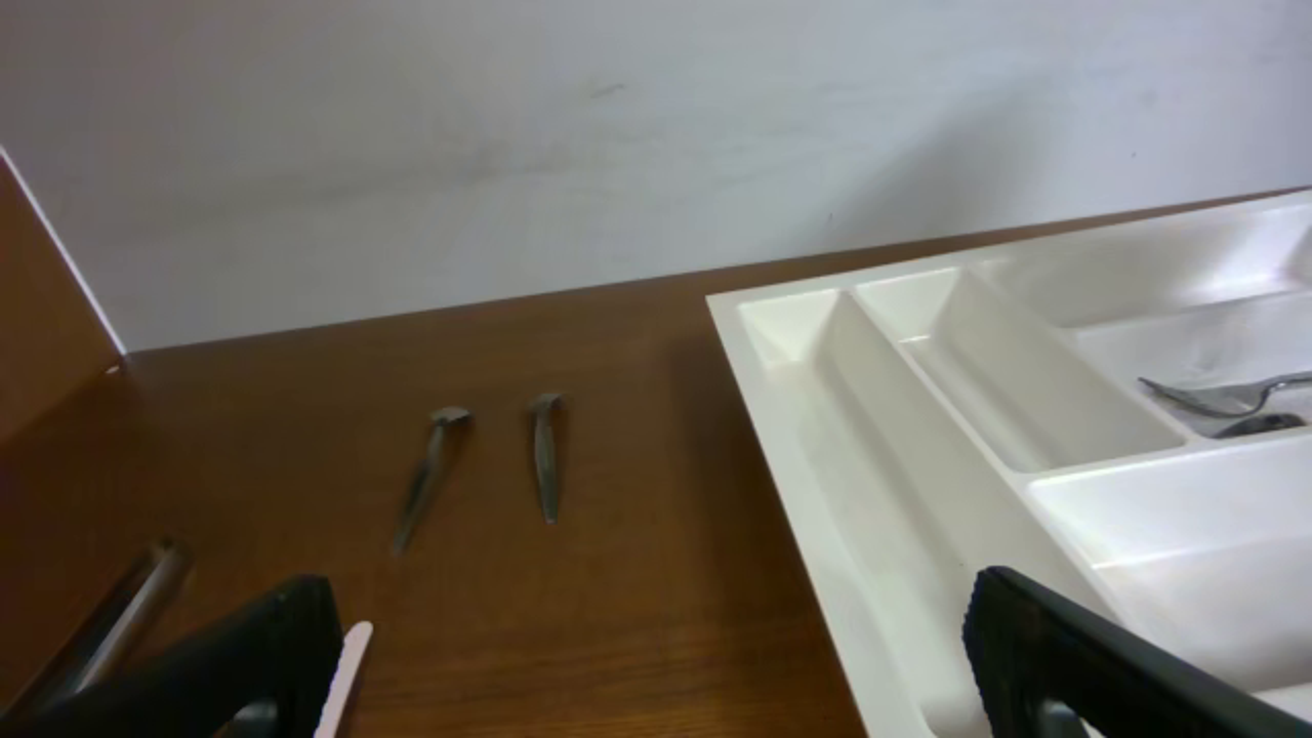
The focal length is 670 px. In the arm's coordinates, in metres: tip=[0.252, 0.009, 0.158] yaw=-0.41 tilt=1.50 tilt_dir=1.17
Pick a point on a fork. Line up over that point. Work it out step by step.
Fork: at (1233, 400)
Where the gripper would land: below the image
Gap right in the image: about 0.292 m
Gap up in the image: about 0.237 m
Image right, in the arm's axes = (cos(yaw), sin(yaw)) = (cos(-0.41), sin(-0.41)) = (0.917, -0.399)
Image up, in the arm's axes = (-sin(yaw), cos(yaw)) = (0.399, 0.917)
Move = gap right * image right + gap up * image up = 0.292 * (0.917, -0.399) + 0.237 * (0.399, 0.917) = (0.362, 0.101) m
Goal = tip + move = (0.252, 0.009) + (0.362, 0.101) = (0.614, 0.110) m
Length of the move = sqrt(0.362^2 + 0.101^2) = 0.376 m
Lined up before the move (within 0.02 m)? 0.376 >= 0.02, so no
